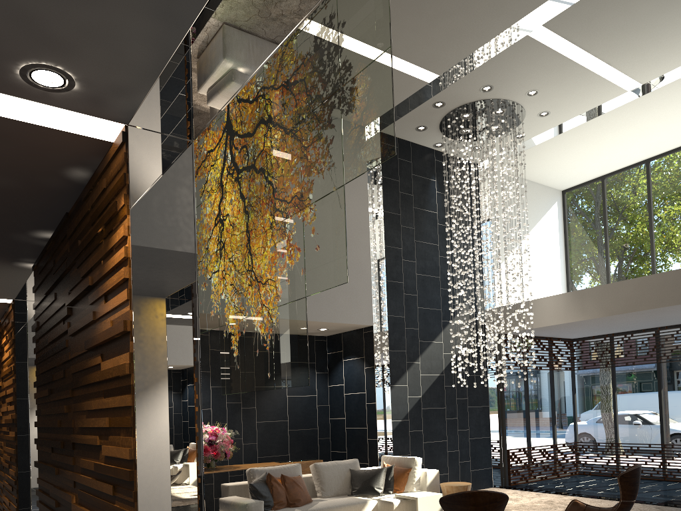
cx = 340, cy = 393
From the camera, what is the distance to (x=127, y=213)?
254cm

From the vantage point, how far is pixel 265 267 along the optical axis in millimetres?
4087

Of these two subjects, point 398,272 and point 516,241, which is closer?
point 516,241

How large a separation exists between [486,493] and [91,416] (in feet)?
8.22

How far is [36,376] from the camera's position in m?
4.77

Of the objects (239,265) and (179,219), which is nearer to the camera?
(179,219)

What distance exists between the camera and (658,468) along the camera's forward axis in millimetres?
10470

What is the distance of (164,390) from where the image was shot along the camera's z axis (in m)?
2.60

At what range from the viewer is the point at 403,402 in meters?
9.20

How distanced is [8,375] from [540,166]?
956cm

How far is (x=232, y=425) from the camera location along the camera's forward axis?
8861 millimetres

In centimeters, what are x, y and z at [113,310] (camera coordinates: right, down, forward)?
(-109, -40, 275)

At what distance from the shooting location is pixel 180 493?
2.62m

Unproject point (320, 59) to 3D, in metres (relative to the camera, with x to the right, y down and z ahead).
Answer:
(-0.12, -2.03, 3.48)

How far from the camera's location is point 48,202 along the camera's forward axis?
3429 mm

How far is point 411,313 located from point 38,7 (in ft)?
25.8

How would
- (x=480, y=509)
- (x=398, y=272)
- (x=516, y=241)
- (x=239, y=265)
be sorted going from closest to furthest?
(x=480, y=509), (x=239, y=265), (x=516, y=241), (x=398, y=272)

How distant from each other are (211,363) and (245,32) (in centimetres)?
698

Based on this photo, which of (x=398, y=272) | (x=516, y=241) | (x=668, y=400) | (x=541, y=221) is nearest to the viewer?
(x=516, y=241)

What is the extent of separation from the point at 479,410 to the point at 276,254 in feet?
23.1

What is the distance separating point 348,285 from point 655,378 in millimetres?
6134

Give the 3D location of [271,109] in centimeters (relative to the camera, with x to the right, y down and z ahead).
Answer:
(-48, -198, 400)

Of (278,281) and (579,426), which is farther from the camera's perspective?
(579,426)
